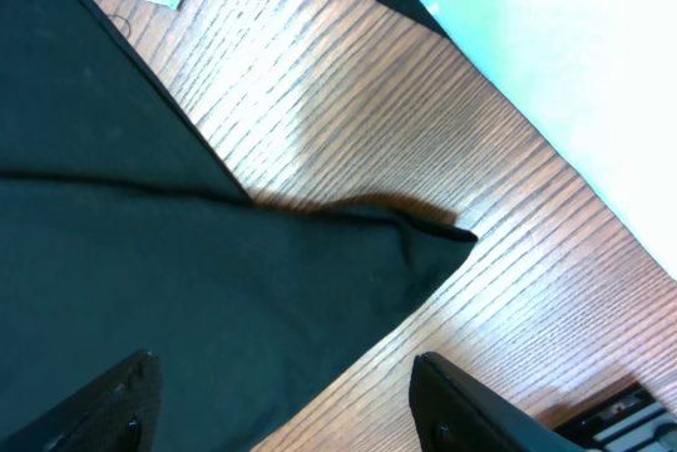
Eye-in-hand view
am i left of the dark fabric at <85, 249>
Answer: No.
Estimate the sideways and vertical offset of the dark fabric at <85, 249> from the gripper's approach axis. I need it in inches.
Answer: Move the gripper 5.9 inches left and 2.8 inches down.
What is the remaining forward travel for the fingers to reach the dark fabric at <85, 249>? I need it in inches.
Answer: About 7.6 inches, forward only.
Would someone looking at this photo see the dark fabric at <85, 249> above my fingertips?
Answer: Yes.
